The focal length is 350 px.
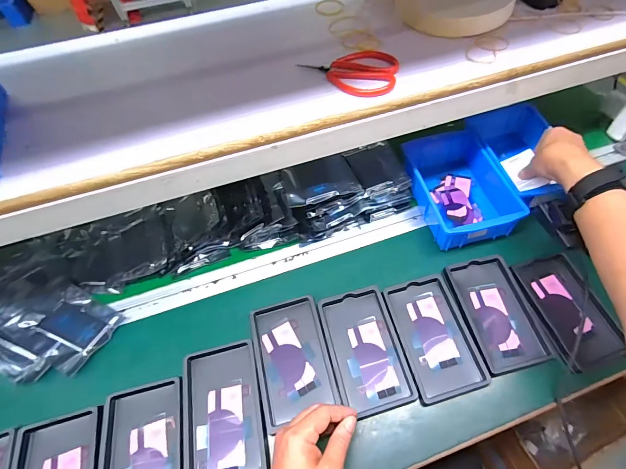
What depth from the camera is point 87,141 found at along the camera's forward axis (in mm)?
439

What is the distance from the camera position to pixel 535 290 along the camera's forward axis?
483 millimetres

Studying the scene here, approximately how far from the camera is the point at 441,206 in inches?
22.43

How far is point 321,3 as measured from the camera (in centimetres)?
52.7

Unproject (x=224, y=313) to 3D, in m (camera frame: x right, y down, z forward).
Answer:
(-0.132, 0.121, 0.555)

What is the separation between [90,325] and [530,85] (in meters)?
0.687

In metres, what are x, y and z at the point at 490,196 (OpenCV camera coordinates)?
(0.303, -0.064, 0.565)

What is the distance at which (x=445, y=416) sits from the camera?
0.418m

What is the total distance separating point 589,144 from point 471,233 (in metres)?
0.380

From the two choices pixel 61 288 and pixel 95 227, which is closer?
pixel 61 288

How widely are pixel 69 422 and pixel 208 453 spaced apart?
0.179 meters

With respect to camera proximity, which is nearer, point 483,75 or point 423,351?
point 483,75

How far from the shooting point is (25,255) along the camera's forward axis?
0.625 metres

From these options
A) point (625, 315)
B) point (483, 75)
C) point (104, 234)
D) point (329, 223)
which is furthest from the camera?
point (104, 234)

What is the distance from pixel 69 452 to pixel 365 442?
352 mm

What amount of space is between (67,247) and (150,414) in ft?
1.058

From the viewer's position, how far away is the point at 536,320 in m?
0.453

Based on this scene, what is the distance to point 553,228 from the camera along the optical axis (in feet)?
1.381

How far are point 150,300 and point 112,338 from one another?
67 mm

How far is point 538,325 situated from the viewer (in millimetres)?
450

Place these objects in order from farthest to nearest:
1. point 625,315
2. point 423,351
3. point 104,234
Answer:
point 104,234, point 423,351, point 625,315

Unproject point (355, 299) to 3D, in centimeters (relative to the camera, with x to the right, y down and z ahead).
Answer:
(6.3, 9.5, 50.3)

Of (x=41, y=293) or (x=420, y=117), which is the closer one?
(x=420, y=117)
